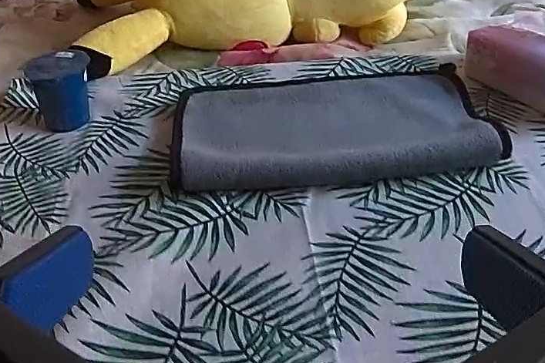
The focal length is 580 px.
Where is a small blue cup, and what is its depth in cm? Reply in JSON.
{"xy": [58, 89], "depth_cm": 51.1}
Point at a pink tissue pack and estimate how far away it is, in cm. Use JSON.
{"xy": [539, 77], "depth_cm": 53.4}
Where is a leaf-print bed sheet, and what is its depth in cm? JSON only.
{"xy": [277, 259], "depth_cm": 38.4}
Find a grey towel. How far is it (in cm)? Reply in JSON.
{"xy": [331, 131], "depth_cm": 50.6}
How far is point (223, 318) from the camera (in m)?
0.34
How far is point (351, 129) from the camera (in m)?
0.51
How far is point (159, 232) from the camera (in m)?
0.40
